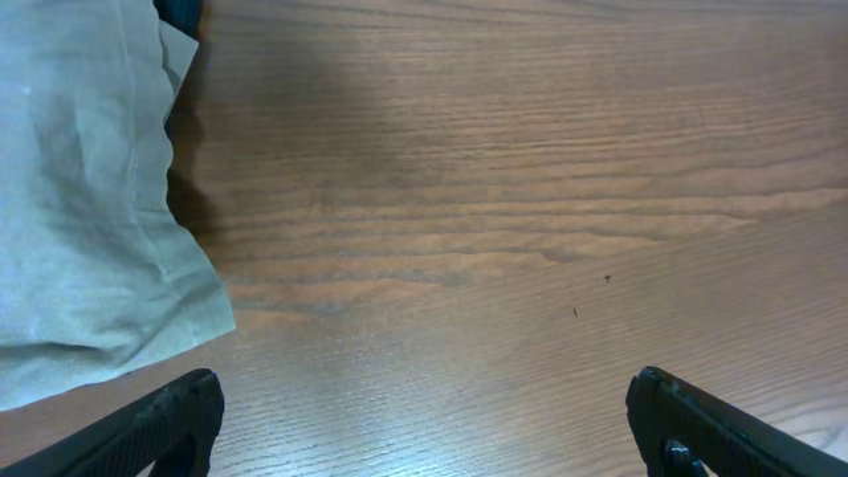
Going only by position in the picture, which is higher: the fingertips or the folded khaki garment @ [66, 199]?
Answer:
The folded khaki garment @ [66, 199].
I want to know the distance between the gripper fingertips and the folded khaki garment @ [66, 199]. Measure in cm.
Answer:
17.0 centimeters.
